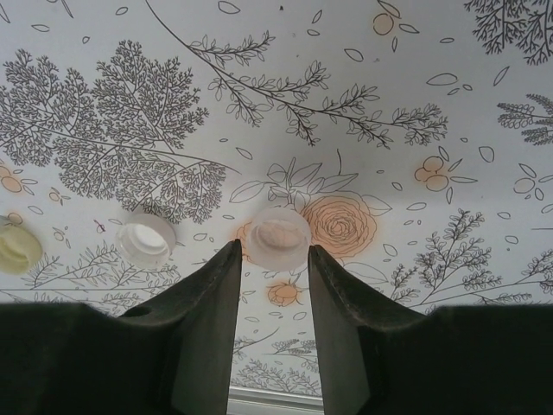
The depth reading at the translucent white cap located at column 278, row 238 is 17.7cm.
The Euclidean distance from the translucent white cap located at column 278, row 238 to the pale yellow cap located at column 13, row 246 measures 16.8cm.
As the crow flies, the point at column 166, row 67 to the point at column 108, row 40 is 2.6cm.
